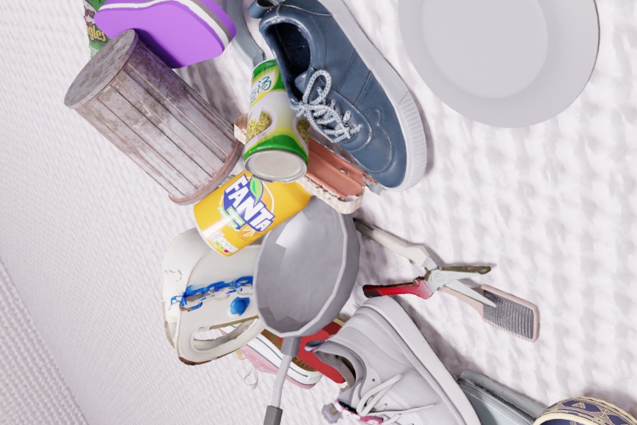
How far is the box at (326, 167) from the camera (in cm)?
76.8
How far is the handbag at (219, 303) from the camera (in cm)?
94.1
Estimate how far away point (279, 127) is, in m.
0.691
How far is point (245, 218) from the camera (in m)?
0.792
